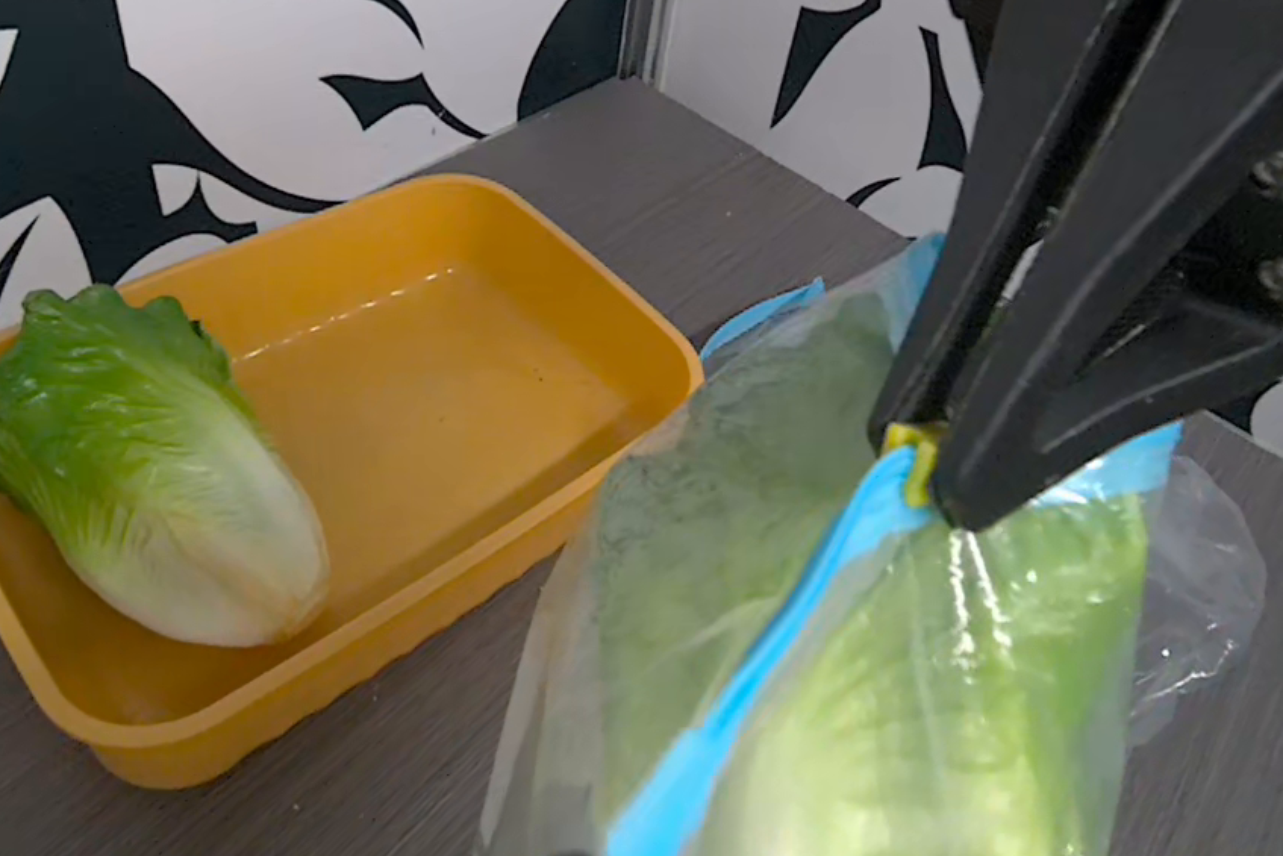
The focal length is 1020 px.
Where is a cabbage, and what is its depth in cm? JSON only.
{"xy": [109, 429], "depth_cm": 43.6}
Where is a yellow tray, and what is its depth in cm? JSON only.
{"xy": [453, 365], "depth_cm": 62.2}
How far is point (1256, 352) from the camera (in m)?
0.158
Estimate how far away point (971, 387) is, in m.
0.144
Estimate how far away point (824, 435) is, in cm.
15.5
